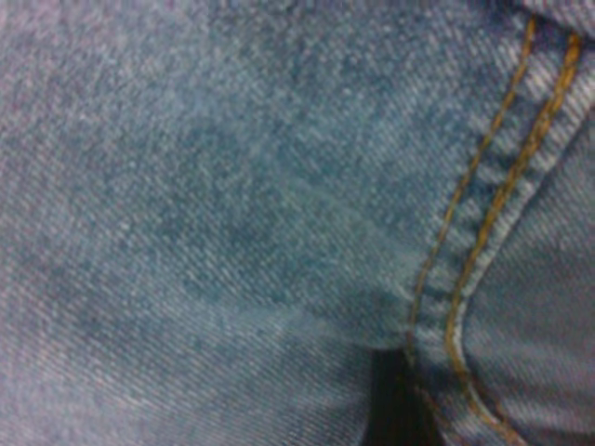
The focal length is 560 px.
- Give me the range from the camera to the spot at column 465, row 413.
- The depth is 9.3 cm.
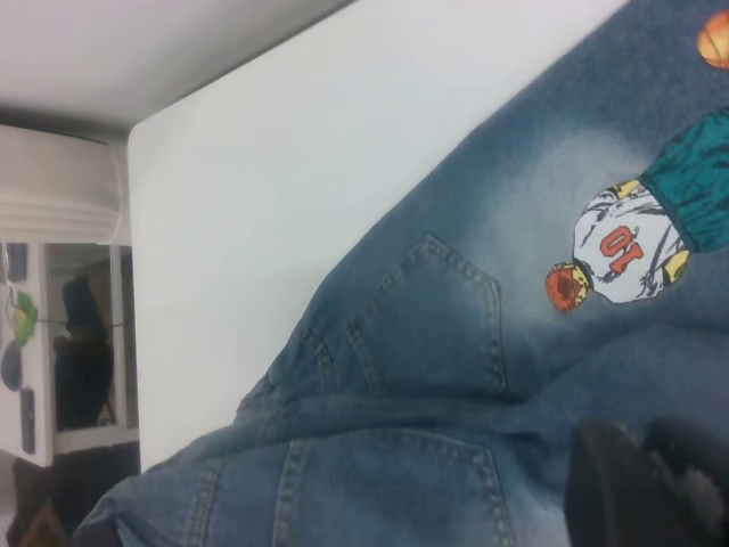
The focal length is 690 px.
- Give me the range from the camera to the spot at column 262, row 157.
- The depth is 63.8 cm.
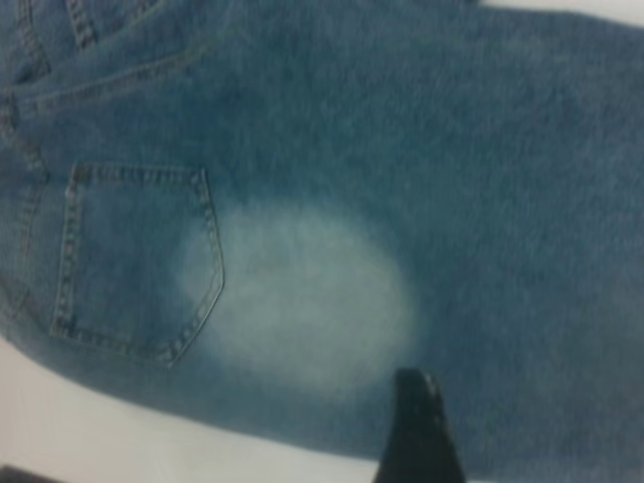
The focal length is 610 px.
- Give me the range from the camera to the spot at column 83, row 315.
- The depth is 42.9 cm.
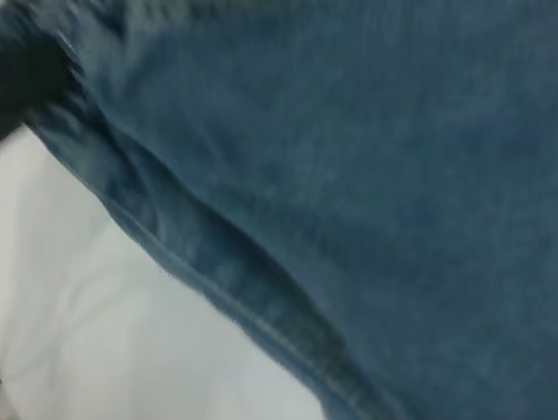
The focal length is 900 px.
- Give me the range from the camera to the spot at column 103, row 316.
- The depth is 49.2 cm.
